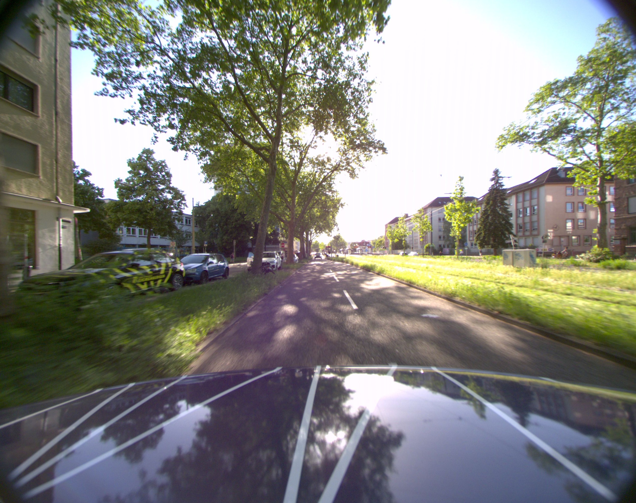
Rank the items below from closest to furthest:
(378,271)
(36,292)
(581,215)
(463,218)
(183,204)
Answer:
(36,292) → (378,271) → (463,218) → (183,204) → (581,215)

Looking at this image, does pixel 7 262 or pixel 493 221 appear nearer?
pixel 7 262

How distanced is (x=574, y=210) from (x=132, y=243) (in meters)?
87.5

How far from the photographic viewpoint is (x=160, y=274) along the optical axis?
748cm

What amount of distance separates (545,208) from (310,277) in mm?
54144

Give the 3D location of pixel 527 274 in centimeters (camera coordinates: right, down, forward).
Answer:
(1141, 110, 1221)

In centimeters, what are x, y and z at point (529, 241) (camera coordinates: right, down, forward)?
(4445, -274, 4726)

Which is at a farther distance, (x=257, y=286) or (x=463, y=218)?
(x=463, y=218)

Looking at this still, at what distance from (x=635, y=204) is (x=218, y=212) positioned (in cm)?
5973

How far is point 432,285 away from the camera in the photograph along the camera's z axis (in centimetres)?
793

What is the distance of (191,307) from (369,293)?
19.7 ft

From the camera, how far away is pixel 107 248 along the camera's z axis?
127ft

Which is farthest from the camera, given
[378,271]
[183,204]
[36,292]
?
[183,204]

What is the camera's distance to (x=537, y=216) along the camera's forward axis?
45230mm

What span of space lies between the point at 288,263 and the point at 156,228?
51.4 feet

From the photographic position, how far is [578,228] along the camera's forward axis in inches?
1719

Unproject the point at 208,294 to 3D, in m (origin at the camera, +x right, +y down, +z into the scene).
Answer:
(-3.78, 1.38, 7.64)

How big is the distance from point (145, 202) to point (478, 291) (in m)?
31.5

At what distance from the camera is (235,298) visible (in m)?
7.00

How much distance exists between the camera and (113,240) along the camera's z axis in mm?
33156

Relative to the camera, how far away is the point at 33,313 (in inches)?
96.3

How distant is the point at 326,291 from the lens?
9428mm

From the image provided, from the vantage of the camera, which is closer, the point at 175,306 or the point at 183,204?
the point at 175,306
